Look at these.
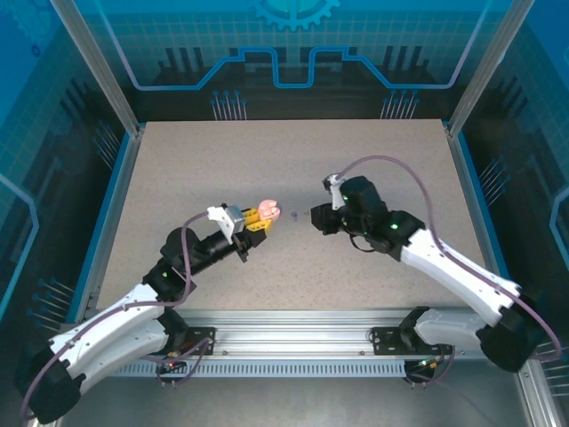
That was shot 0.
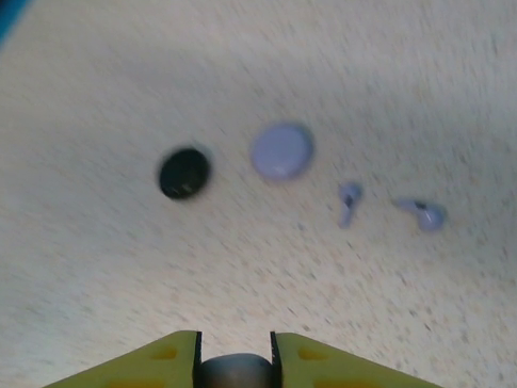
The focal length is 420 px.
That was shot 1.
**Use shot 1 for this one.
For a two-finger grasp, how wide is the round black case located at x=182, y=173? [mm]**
46 mm

